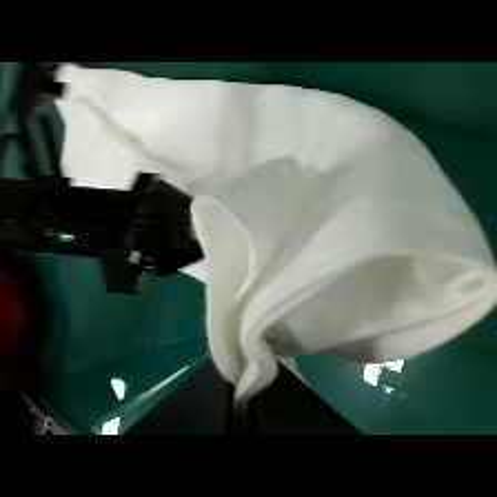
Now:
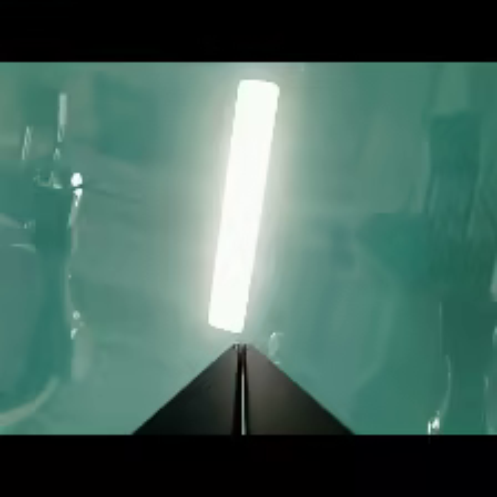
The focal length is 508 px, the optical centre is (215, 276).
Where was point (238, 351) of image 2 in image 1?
on the gripper
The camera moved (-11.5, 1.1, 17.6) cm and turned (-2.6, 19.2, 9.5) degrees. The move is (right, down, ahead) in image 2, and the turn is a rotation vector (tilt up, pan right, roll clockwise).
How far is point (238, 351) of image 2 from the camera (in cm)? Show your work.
Same point in image 1: it moves with the camera, so can't triangulate
Depth by eye ≈ 16.0 cm
